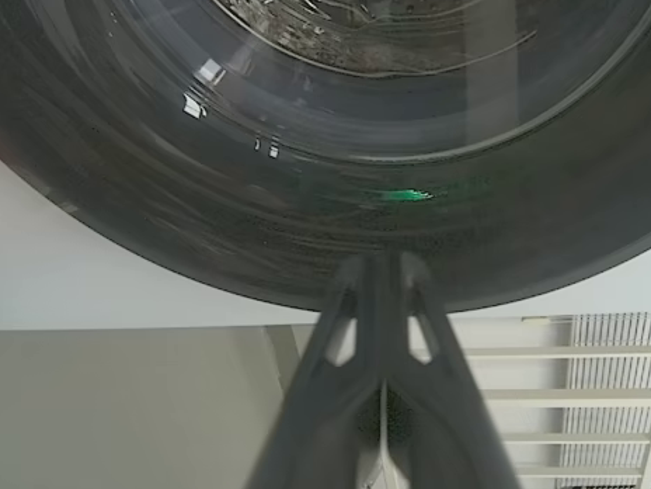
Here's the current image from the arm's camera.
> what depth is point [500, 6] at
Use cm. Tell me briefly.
From where the picture was taken, point [500, 6] is about 38.1 cm away.
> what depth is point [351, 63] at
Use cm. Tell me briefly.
From where the picture was taken, point [351, 63] is about 41.5 cm away.
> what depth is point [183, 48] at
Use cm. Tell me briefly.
From where the picture was taken, point [183, 48] is about 40.9 cm away.
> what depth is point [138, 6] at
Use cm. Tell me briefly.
From where the picture was taken, point [138, 6] is about 39.2 cm away.
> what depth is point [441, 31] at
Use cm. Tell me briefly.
From where the picture was taken, point [441, 31] is about 39.9 cm away.
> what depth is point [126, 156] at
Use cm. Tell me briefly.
From where the picture was taken, point [126, 156] is about 41.4 cm away.
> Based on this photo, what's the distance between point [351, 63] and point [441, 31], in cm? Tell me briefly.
Measured point to point, point [351, 63] and point [441, 31] are 5.8 cm apart.
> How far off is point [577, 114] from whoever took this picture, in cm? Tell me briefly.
Point [577, 114] lies at roughly 37.9 cm from the camera.
